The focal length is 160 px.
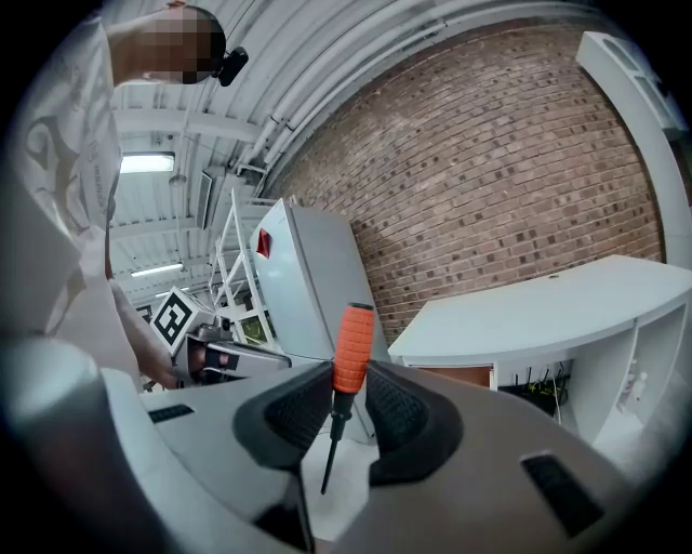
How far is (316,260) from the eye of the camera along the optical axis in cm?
85.4

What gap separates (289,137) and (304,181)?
0.477 metres

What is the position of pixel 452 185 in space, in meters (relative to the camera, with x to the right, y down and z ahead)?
(0.609, -0.560, 0.785)

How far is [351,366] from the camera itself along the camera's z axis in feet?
0.349

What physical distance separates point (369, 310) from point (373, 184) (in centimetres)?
122.4

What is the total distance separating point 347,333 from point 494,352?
47.5 cm

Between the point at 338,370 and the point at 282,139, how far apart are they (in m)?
1.978

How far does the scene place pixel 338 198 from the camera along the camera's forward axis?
1.293 meters

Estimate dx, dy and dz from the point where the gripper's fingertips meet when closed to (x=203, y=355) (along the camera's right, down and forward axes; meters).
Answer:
(-0.181, 0.043, 0.053)

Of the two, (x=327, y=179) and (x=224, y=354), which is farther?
(x=327, y=179)

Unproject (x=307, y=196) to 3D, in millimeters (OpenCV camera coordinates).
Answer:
(-413, -853, 1516)

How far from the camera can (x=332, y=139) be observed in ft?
3.987

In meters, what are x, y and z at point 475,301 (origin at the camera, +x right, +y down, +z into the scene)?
(0.645, 0.104, 0.710)

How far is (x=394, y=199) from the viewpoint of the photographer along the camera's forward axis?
1024 mm

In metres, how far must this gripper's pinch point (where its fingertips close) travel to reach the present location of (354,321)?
0.027

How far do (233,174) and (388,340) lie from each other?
2.503 meters

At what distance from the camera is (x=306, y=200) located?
1.540 m

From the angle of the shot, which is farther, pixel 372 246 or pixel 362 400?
pixel 372 246

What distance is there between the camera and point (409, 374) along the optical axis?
0.286 feet

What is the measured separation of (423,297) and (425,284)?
0.090 m

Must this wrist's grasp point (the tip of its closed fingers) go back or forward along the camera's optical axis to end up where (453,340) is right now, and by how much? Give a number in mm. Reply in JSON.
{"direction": "forward", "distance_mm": 374}

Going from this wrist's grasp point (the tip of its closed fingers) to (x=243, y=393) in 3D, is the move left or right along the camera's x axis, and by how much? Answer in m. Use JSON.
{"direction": "left", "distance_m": 0.040}

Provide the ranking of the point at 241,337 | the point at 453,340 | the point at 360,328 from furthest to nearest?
the point at 241,337 > the point at 453,340 > the point at 360,328

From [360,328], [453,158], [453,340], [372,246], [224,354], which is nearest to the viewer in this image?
[360,328]

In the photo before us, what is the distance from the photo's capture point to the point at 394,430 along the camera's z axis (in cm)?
7.3

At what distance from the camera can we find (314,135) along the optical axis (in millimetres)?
1337

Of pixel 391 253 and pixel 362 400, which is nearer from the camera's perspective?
pixel 362 400
